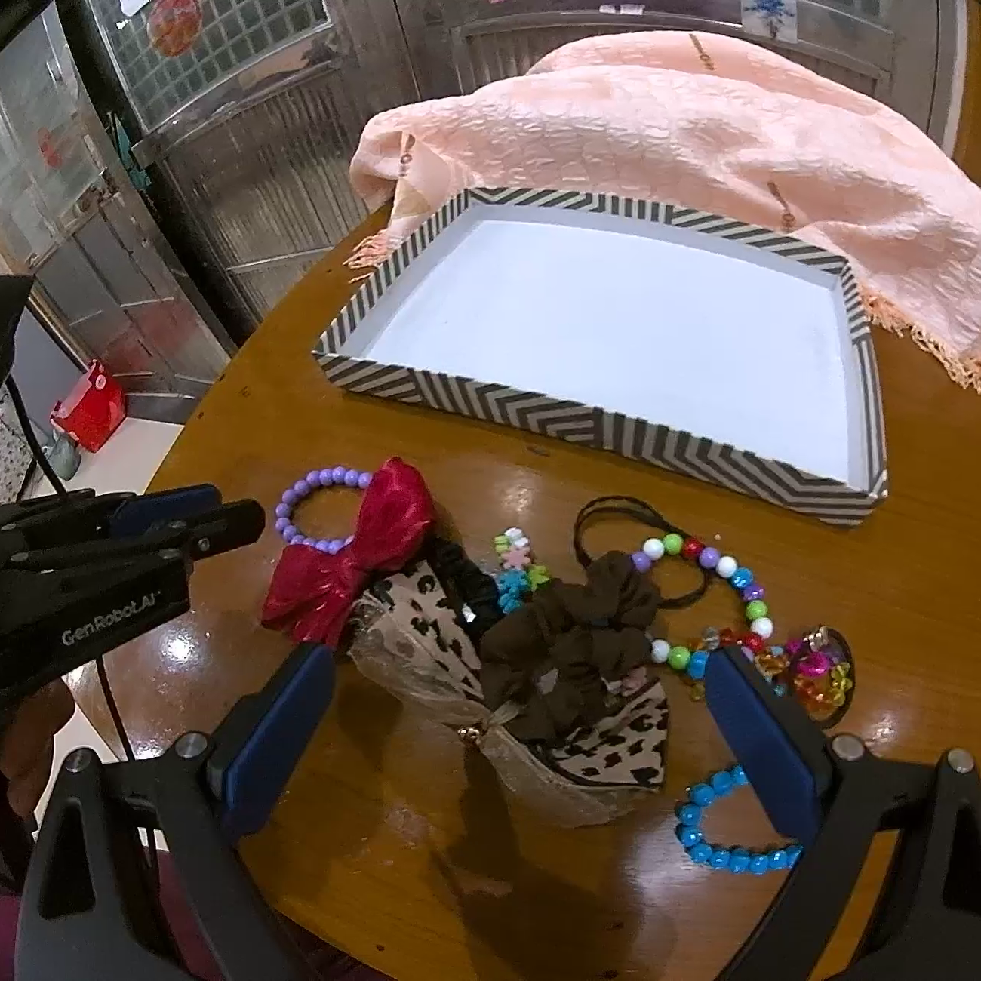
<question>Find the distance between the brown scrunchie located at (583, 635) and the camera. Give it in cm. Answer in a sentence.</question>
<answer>From where the picture was taken, the brown scrunchie located at (583, 635) is about 16.5 centimetres away.</answer>
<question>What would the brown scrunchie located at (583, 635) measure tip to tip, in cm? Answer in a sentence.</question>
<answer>The estimate for the length of the brown scrunchie located at (583, 635) is 6.9 centimetres.</answer>
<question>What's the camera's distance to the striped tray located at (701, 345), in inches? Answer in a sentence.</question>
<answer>Measured from the camera, the striped tray located at (701, 345) is 10.3 inches away.</answer>
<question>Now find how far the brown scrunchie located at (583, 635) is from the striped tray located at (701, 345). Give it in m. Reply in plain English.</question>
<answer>Straight-line distance, the striped tray located at (701, 345) to the brown scrunchie located at (583, 635): 0.201 metres.</answer>
